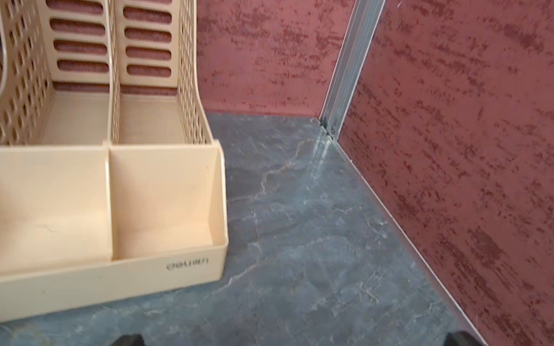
The photo places the spot at (20, 83) at a depth of 0.321 m.
Between the spot at (8, 172) and the spot at (249, 289), the one lying at greater depth is the spot at (249, 289).
From the viewpoint of this photo, the spot at (61, 188) is 0.243 m away.
The Euclidean distance from the spot at (61, 188) to the spot at (205, 52) measures 0.300 m.
Along the camera's viewing axis, the spot at (205, 52) is 0.479 m out.
